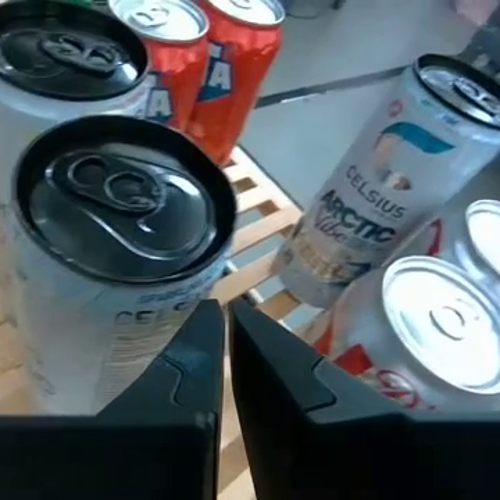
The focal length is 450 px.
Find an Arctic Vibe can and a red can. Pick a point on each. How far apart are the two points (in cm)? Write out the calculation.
Arctic Vibe can: pixel (442, 125), depth ≈ 19.0 cm
Red can: pixel (227, 84), depth ≈ 28.3 cm
Difference across the image ≈ 9.8 cm
Depth difference = 28.3 - 19.0 = 9.3 cm
Distance = √(difference across the image² + depth difference²) = √(9.8² + 9.3²) = 13.5 cm
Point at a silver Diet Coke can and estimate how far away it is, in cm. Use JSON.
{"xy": [414, 332], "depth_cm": 15.0}
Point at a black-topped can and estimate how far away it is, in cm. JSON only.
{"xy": [57, 56], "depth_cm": 13.7}
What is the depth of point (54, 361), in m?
0.140
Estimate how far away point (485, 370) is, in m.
0.149
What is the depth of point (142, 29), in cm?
22.4
